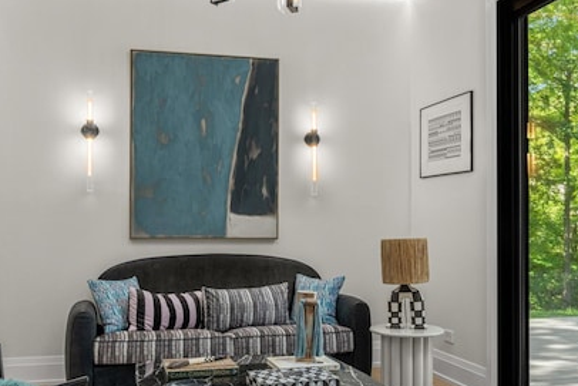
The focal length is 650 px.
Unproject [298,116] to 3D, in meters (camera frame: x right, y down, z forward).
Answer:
(0.07, -0.59, 5.11)

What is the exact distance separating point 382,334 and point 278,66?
2.28 meters

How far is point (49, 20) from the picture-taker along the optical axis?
4730 millimetres

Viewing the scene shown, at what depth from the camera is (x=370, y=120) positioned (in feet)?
17.2

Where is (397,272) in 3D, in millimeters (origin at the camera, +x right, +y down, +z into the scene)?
(653, 478, 3886)

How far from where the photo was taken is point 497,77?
13.5 ft

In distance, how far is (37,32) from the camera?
4.71m

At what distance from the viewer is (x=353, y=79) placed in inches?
206

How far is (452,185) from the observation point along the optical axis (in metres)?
4.61

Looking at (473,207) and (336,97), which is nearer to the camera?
(473,207)

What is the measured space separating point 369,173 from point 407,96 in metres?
0.72

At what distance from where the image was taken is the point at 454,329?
14.7 ft

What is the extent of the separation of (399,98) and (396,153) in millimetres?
441

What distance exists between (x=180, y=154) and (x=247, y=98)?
0.66m

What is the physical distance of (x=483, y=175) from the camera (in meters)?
4.20

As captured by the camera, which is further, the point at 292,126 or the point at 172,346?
the point at 292,126

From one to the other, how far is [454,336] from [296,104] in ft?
6.89

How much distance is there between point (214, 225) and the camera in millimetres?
4859

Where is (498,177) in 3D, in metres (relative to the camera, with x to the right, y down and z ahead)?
(1.31, -0.10, 4.05)

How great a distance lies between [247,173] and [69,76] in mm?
1438
